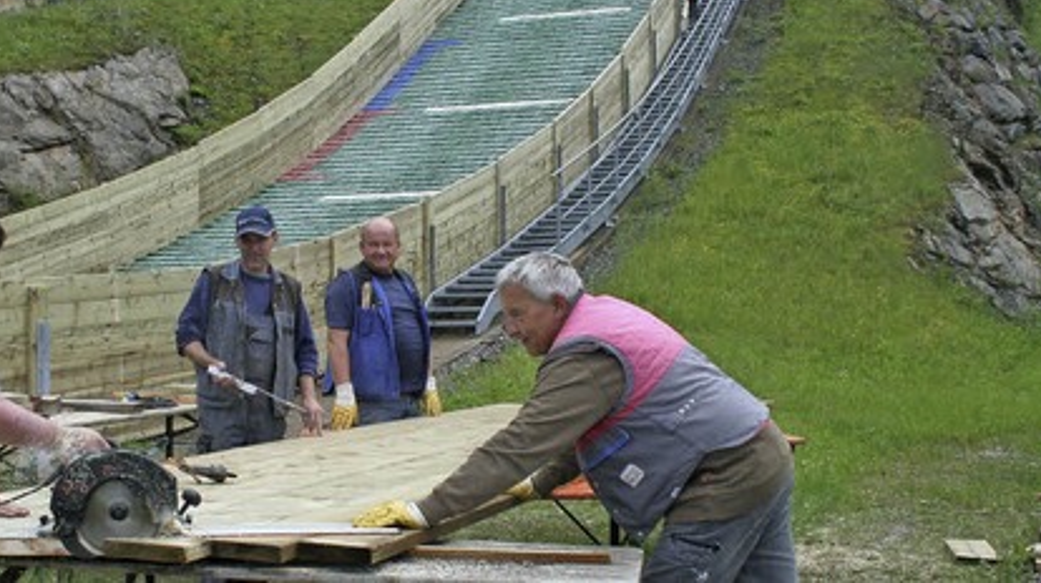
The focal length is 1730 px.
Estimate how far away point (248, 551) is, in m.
4.99
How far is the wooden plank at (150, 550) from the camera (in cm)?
494.5
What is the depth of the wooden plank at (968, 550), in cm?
1040.6
